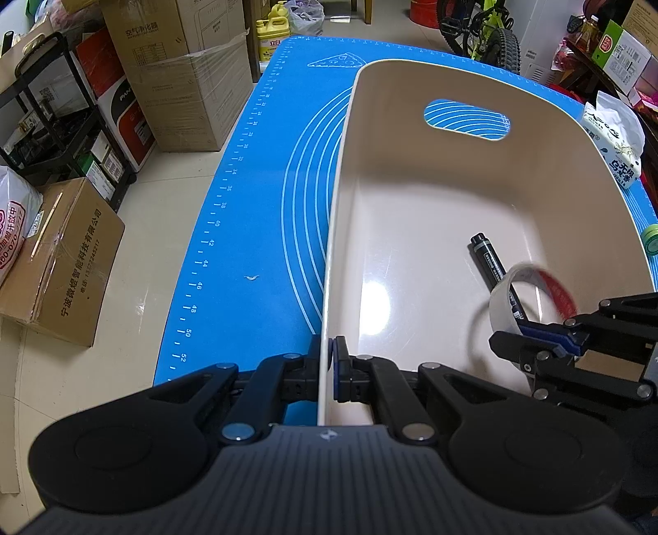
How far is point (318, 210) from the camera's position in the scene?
26.5 centimetres

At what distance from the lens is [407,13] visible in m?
1.625

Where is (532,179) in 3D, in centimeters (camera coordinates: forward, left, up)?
(24.6, -19.7, 8.7)

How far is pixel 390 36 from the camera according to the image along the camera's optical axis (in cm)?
138.3

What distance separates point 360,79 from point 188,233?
29.10 inches

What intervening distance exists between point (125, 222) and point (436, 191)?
917mm

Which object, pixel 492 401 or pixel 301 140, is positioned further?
pixel 301 140

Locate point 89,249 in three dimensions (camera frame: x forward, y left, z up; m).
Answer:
(0.618, 0.636, 0.051)

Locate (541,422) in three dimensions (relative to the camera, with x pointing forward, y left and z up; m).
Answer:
(0.053, -0.049, -0.036)

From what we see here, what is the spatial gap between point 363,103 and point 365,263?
123mm

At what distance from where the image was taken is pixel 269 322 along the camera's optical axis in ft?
0.721

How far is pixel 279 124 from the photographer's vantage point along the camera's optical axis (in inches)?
12.35

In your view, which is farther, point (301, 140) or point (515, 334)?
point (301, 140)

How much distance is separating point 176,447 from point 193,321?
0.184 metres

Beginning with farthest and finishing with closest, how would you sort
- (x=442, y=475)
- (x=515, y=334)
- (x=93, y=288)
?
(x=93, y=288), (x=515, y=334), (x=442, y=475)

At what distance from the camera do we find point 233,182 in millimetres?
274

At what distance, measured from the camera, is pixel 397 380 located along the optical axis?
8.4 centimetres

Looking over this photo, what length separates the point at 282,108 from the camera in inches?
12.89

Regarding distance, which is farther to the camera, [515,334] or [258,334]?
[258,334]

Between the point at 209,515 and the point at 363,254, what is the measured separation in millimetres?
222

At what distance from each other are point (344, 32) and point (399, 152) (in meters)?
1.676

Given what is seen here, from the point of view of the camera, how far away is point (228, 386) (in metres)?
0.083

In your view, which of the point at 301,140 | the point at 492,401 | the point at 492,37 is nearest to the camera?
the point at 492,401
